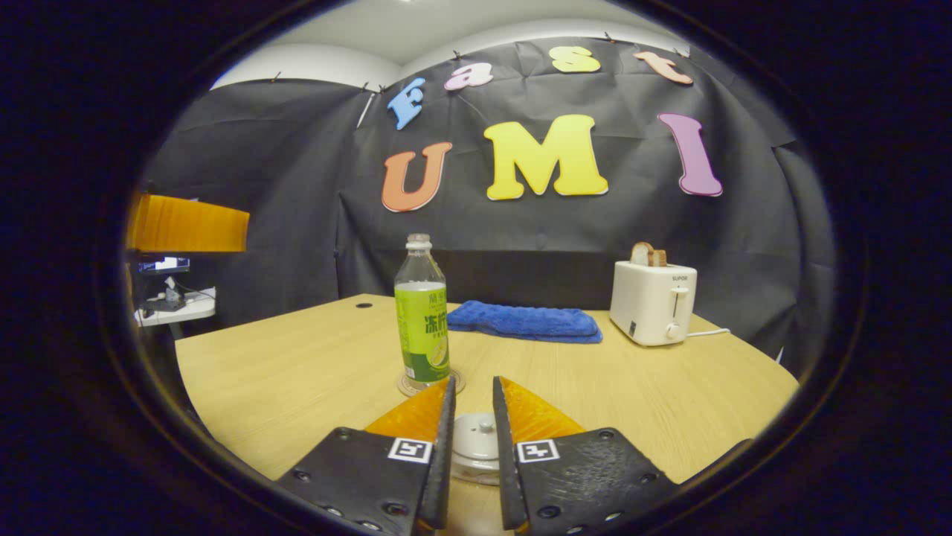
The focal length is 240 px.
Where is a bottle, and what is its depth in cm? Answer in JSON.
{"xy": [422, 327], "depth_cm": 26.5}
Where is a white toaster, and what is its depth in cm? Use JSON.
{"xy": [653, 302], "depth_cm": 34.4}
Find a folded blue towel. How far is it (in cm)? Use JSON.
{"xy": [524, 321], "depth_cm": 52.3}
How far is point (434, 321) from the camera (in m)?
0.27
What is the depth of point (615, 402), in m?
0.22
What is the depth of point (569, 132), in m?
0.59
